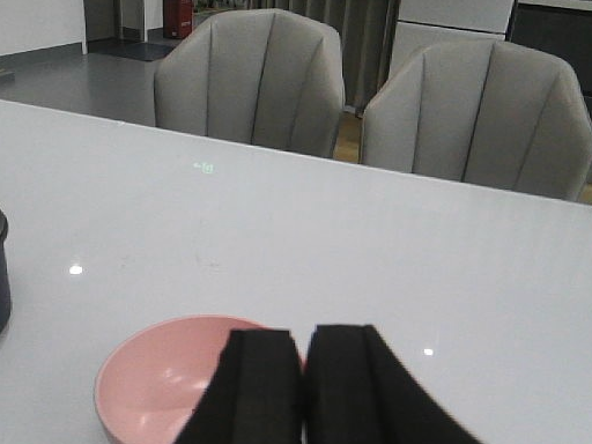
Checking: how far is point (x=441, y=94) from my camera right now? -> Depth: 126.3 centimeters.
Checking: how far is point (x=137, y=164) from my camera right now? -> Depth: 84.0 centimeters.
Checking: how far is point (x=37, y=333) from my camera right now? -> Depth: 47.5 centimeters.
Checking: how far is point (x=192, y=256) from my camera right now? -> Depth: 61.5 centimeters.
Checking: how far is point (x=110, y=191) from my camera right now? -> Depth: 74.8 centimeters.
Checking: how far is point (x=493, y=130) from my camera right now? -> Depth: 125.0 centimeters.
